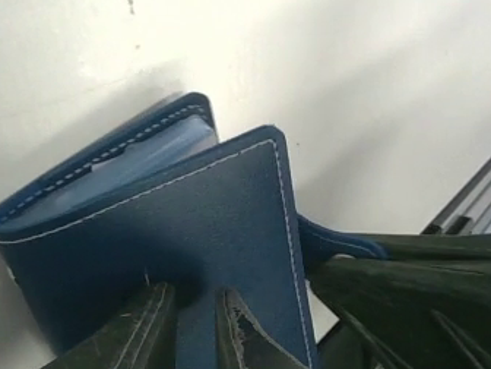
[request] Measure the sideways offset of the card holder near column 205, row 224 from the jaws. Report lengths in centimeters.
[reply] right 0.3 centimetres
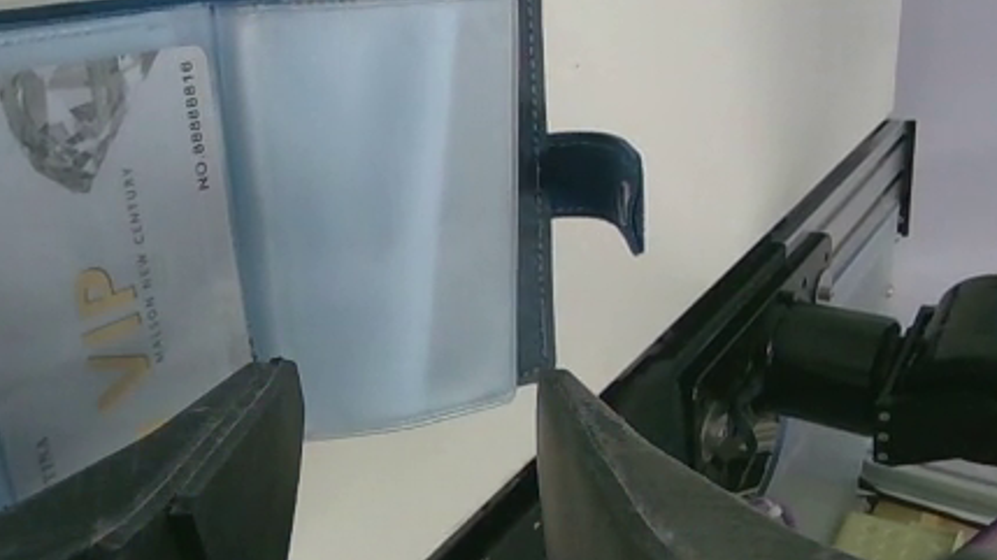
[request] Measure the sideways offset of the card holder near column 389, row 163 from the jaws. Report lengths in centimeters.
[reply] left 0.7 centimetres
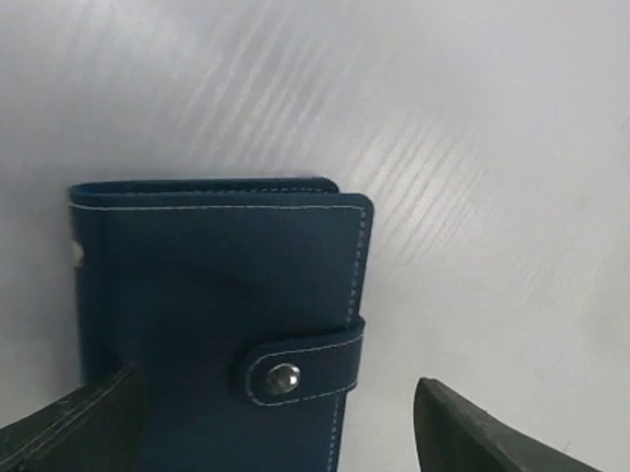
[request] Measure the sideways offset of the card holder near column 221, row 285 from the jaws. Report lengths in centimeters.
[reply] left 1.5 centimetres
